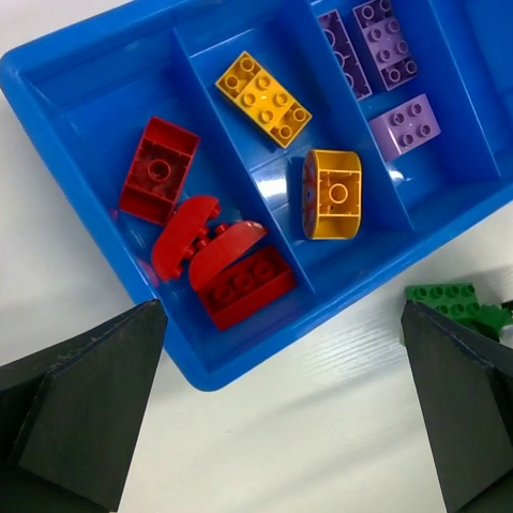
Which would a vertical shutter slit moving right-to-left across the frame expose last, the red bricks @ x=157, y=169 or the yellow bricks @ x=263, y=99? the red bricks
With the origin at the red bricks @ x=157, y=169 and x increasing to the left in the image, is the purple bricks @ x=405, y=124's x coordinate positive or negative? negative
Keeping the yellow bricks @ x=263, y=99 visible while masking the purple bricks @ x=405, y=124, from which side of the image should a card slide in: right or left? right
